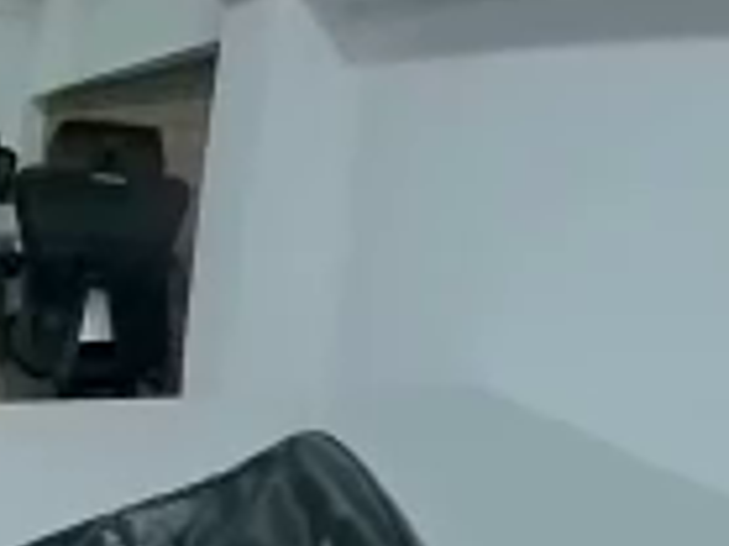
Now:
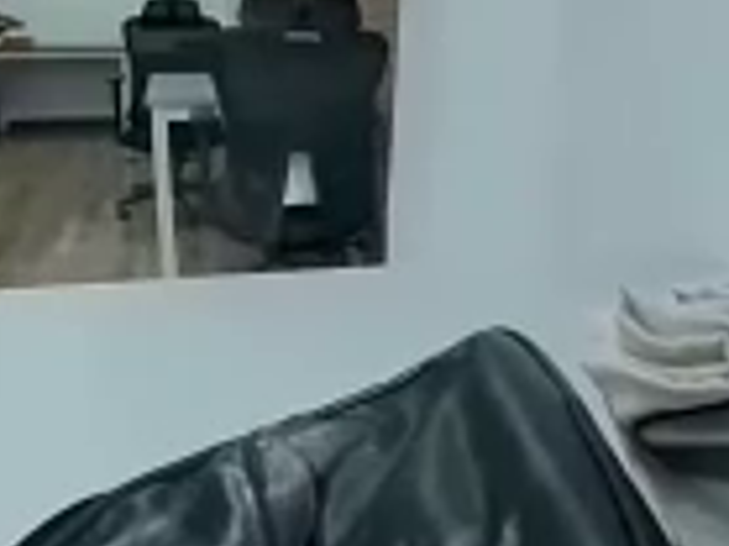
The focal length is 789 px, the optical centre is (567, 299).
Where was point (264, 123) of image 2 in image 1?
[65, 258]
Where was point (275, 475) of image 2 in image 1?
[142, 538]
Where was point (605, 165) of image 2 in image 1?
[391, 313]
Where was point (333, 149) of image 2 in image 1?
[130, 289]
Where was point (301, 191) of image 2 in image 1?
[97, 328]
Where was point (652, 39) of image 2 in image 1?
[435, 204]
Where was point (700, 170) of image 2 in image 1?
[473, 319]
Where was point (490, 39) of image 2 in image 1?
[289, 196]
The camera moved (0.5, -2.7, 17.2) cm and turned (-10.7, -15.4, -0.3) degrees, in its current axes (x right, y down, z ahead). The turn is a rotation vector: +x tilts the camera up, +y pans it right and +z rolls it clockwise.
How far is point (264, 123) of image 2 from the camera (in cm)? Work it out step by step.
Match in image 1: (65, 258)
Lens distortion: too large to triangulate
Depth by eye ≈ 216.4 cm
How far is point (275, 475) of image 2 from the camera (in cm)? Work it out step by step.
Match in image 1: (142, 538)
Lens distortion: too large to triangulate
Depth by eye ≈ 37.7 cm
